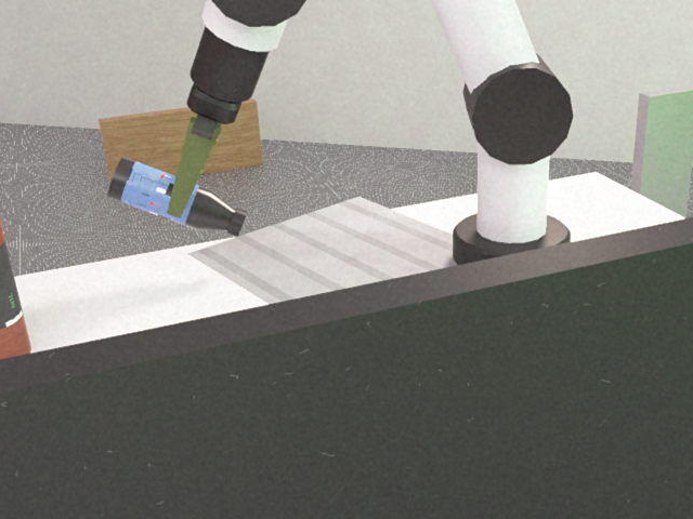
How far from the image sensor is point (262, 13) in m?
0.742

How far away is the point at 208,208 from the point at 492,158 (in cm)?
30.7

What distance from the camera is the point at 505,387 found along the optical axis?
30.8cm

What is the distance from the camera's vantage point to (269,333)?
268mm

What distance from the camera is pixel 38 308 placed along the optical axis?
90.9 cm

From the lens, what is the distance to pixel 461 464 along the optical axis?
1.034ft

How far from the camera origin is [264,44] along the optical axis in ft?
2.609

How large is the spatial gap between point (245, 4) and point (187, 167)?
0.200 m

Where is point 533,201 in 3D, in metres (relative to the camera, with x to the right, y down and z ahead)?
(0.196, -0.061, 0.893)

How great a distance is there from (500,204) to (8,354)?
50.5 centimetres

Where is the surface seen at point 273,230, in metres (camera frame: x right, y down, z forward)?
(-0.091, -0.036, 1.066)

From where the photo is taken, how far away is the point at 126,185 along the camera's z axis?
0.912 meters

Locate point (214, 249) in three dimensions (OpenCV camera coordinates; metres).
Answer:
(-0.156, -0.012, 1.024)

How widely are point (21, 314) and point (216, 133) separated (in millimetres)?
251

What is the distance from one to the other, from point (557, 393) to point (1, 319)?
611mm

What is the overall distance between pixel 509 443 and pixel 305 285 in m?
0.613

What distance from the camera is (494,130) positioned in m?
0.842

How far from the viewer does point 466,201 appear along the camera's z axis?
3.681 feet
